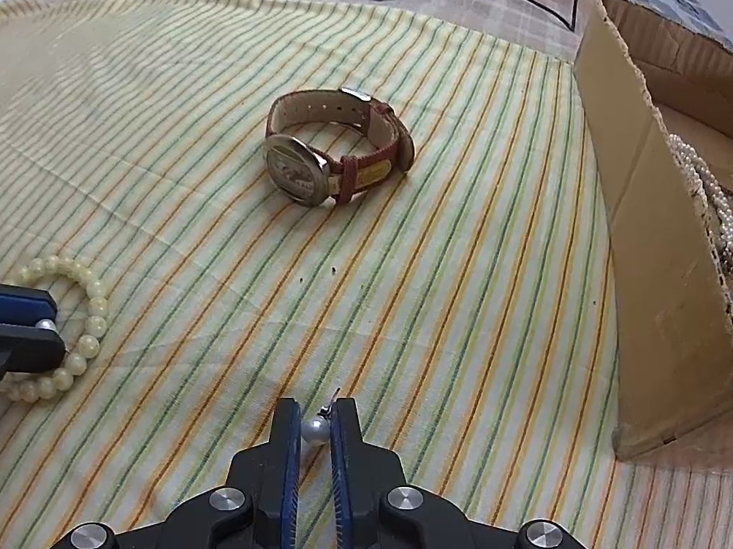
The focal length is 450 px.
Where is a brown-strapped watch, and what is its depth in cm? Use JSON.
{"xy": [301, 171], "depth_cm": 16.5}
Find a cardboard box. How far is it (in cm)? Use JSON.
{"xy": [650, 78], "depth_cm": 20.9}
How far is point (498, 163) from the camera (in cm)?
18.1
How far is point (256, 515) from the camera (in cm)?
7.7
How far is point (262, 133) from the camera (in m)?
0.195
